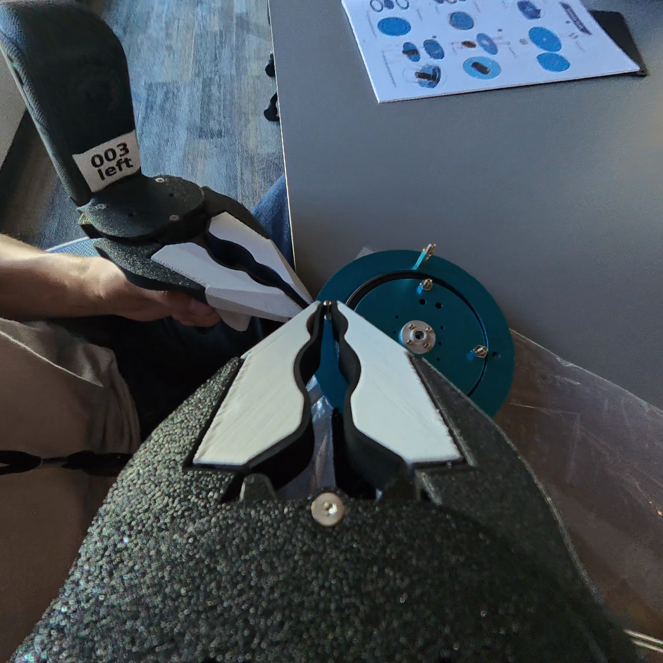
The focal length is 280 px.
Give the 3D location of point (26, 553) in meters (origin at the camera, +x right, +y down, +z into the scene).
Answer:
(-0.182, 0.132, 0.166)

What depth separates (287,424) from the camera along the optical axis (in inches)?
2.83

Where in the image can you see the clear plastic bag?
(574, 412)

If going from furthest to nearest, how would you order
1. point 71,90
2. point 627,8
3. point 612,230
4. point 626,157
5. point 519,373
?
1. point 627,8
2. point 626,157
3. point 612,230
4. point 519,373
5. point 71,90

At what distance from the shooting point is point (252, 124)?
1.413 meters

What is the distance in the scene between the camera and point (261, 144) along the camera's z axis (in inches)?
53.51

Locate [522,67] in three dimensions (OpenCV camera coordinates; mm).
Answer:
(207, -286, 301)

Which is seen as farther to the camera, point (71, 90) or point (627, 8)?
point (627, 8)

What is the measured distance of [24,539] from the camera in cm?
16.6

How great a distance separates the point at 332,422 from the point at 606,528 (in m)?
0.158

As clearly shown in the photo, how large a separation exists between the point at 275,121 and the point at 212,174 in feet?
1.490

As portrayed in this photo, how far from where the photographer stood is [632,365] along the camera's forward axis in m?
0.184

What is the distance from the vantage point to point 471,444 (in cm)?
6.7

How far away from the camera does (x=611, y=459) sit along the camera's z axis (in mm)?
163

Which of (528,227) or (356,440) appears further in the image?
(528,227)

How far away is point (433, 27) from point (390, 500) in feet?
1.603

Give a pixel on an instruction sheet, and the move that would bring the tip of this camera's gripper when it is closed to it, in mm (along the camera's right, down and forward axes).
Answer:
(502,46), offset (194, -306, 162)

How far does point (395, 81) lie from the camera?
29.3cm

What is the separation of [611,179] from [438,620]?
355 millimetres
